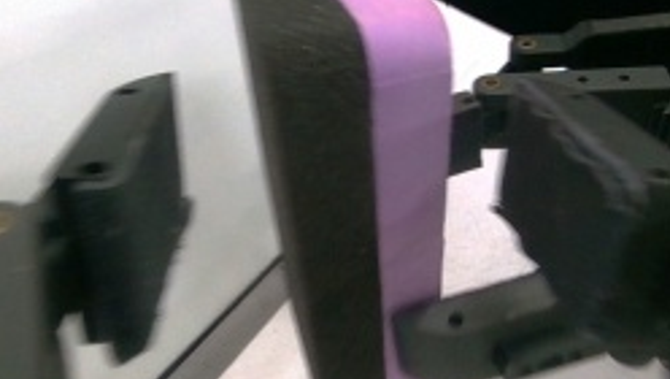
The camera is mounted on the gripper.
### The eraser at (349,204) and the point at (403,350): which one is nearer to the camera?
Should be the eraser at (349,204).

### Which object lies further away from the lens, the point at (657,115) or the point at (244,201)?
The point at (244,201) is further away.

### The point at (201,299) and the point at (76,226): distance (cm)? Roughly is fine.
roughly 13 cm

